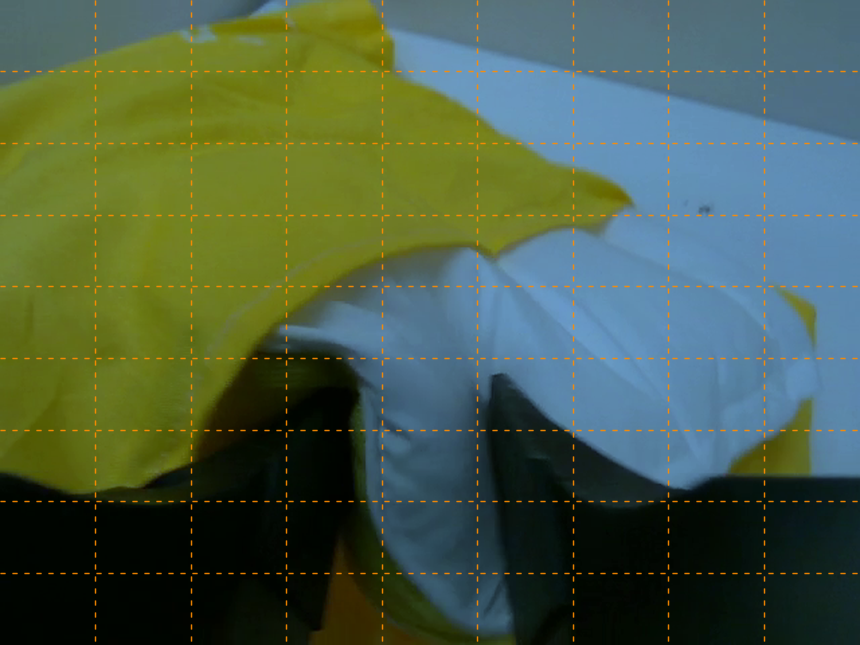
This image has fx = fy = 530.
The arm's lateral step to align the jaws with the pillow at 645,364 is 8 cm right.
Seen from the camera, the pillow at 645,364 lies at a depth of 18 cm.
